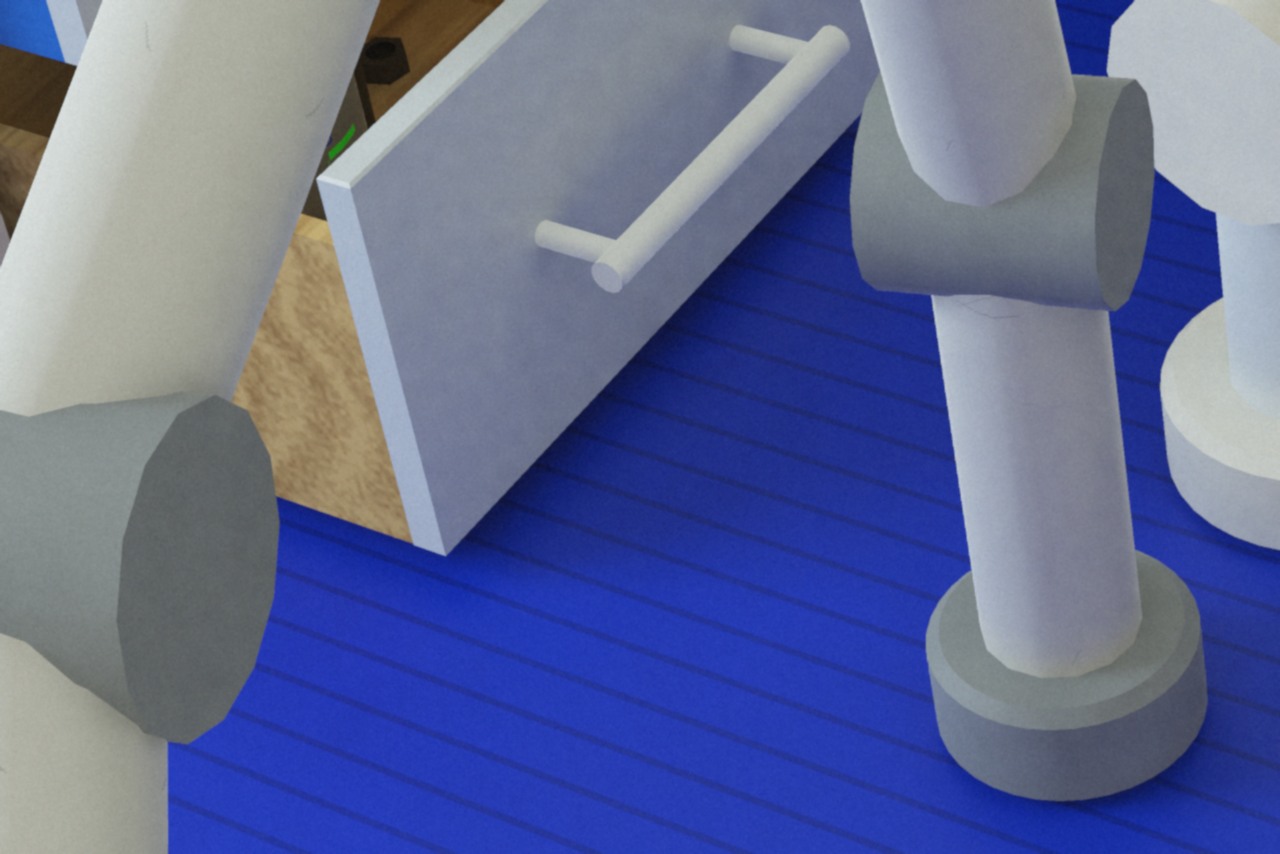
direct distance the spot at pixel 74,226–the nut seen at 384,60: 72.6 cm
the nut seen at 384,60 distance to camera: 137.3 cm
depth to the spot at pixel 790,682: 114.2 cm
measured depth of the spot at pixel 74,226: 65.3 cm
